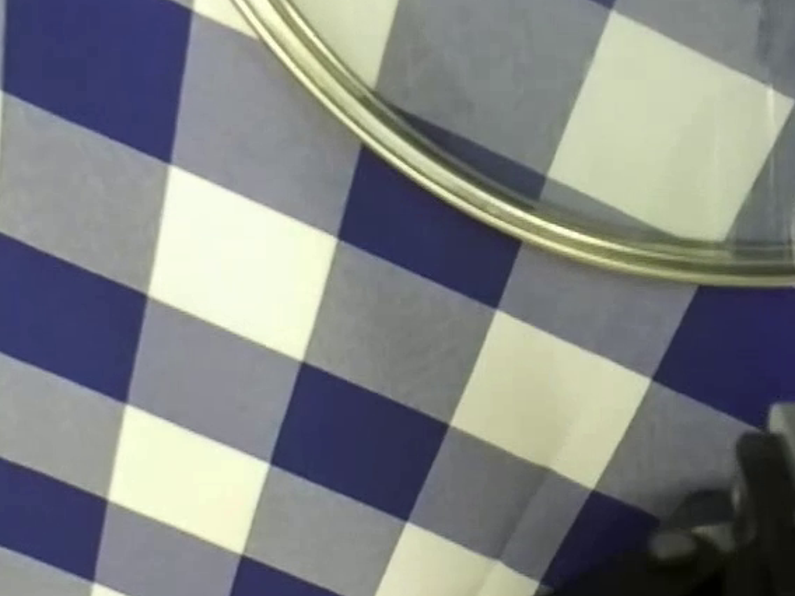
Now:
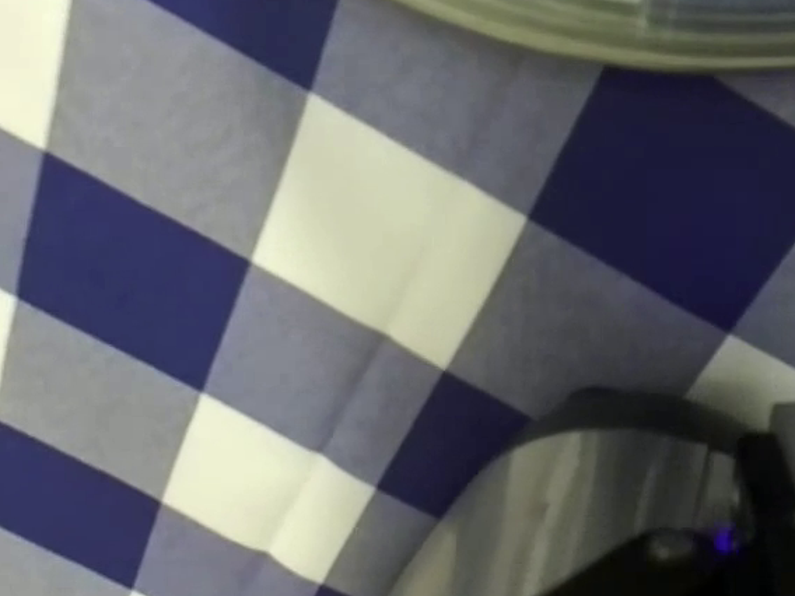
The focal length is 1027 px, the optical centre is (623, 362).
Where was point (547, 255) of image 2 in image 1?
[666, 403]
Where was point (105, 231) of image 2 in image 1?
[343, 413]
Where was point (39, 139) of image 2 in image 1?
[300, 355]
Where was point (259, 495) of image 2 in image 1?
[447, 594]
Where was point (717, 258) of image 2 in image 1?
[787, 397]
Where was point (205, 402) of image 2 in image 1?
[409, 528]
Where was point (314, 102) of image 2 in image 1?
[499, 315]
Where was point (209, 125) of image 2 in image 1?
[423, 337]
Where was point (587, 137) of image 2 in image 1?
[691, 325]
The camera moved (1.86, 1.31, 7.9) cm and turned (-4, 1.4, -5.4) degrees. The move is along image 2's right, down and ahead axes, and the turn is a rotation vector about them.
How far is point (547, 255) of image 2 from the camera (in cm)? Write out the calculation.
Same point in image 1: (666, 403)
Lens distortion: small
Without the rotation = (666, 403) rotated by (4, -1.4, 5.4) degrees = (640, 334)
Shift in x = 640 − 547 = 93 px
Pixels from centre = 640 − 623 = 17 px
Depth = (focal length × move right − pixels from centre × move ahead) / shift = (1027 × 1.86 − 17 × 7.9) / 93 = (1910.22 − 134.3) / 93 = 1775.92 / 93 = 19.1 cm
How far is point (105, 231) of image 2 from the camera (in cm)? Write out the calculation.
Same point in image 1: (343, 413)
Lens distortion: small
Without the rotation = (343, 413) rotated by (4, -1.4, 5.4) degrees = (316, 314)
Shift in x = 316 − 105 = 211 px
Pixels from centre = 316 − 623 = -307 px
Depth = (focal length × move right − pixels from centre × move ahead) / shift = (1027 × 1.86 − (-307) × 7.9) / 211 = (1910.22 − (-2425.3)) / 211 = 4335.52 / 211 = 20.5 cm
